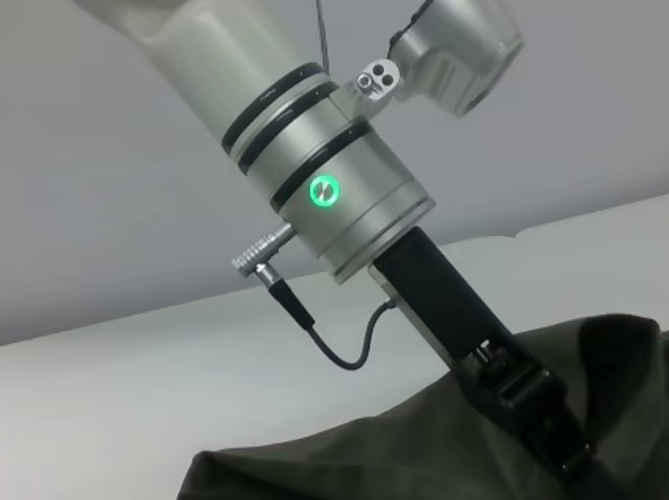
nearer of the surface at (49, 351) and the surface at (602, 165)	The surface at (49, 351)
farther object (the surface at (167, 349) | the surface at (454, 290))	The surface at (167, 349)
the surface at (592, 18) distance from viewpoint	94.7 centimeters
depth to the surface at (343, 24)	87.2 centimeters
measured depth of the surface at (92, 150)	83.6 centimeters
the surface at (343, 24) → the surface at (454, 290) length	47.0 centimeters
